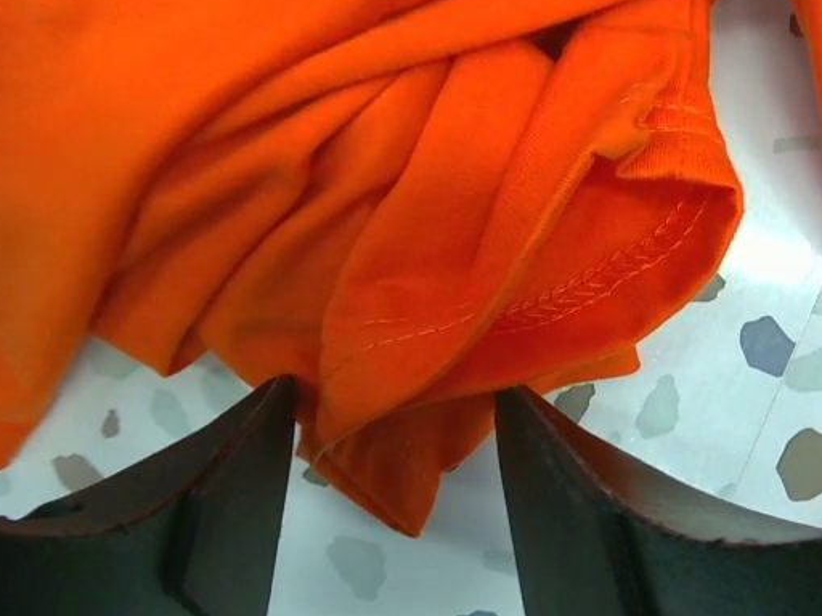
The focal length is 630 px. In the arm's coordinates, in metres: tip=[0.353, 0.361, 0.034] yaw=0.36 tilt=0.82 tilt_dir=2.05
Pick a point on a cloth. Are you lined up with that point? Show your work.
Cloth: at (278, 148)
Where the gripper would land, going straight down: (393, 395)
Offset right in the picture ~ -0.016 m
Offset up in the picture ~ 0.051 m
Picture right, in the arm's axes = (cos(yaw), sin(yaw)) = (cos(0.36), sin(0.36)) = (0.936, 0.352)
Picture up, in the arm's axes = (-sin(yaw), cos(yaw)) = (-0.352, 0.936)
Move = offset right * picture right + offset up * picture up = -0.016 * (0.936, 0.352) + 0.051 * (-0.352, 0.936) = (-0.033, 0.042) m
New position = tip + move = (0.353, 0.361) + (-0.033, 0.042) = (0.320, 0.403) m
Length of the move = sqrt((-0.033)**2 + 0.042**2) = 0.053 m
Lined up (within 0.02 m)? 0.053 >= 0.02, so no
